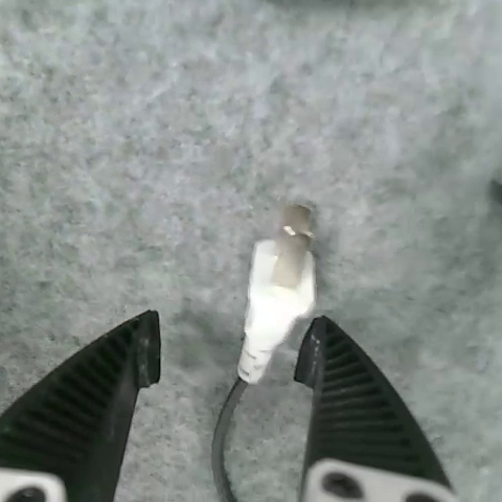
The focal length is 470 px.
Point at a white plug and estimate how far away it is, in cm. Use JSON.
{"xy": [282, 260], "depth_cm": 11.9}
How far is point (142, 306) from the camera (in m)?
0.14
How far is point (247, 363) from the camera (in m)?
0.14
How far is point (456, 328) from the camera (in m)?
0.13
